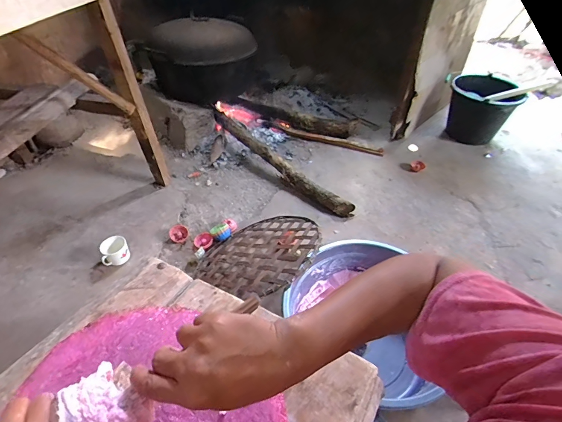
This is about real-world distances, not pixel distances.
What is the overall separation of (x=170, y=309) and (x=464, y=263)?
97.5 centimetres

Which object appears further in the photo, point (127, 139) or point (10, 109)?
point (127, 139)

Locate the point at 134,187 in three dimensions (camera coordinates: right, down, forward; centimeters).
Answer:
(-59.8, -9.5, 138.0)

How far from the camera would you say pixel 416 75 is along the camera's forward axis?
4.571 feet

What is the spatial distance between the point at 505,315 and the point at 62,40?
199.3cm

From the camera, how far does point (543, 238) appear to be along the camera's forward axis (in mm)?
1211

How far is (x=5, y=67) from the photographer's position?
1.353 m

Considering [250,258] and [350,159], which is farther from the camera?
[350,159]

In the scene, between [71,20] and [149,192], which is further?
[71,20]

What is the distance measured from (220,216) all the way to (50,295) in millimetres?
586

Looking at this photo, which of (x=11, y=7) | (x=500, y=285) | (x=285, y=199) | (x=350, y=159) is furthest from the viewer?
(x=350, y=159)

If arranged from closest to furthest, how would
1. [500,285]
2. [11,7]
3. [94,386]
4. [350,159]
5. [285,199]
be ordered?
1. [94,386]
2. [500,285]
3. [11,7]
4. [285,199]
5. [350,159]

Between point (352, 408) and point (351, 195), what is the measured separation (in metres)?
0.892

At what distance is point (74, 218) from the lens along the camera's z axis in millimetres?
1234

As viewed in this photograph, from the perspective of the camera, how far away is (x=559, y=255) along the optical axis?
3.762 ft

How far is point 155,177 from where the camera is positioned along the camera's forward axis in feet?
4.493

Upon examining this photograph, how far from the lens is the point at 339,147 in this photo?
5.238 ft

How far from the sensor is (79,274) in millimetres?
1050

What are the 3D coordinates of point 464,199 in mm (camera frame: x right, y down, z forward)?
(721, -46, 1332)

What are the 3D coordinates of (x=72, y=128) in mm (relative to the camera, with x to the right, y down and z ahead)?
(-984, -391, 1601)

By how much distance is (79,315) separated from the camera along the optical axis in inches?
24.49

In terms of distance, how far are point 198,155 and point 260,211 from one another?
1.569ft

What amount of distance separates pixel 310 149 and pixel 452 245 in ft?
2.451
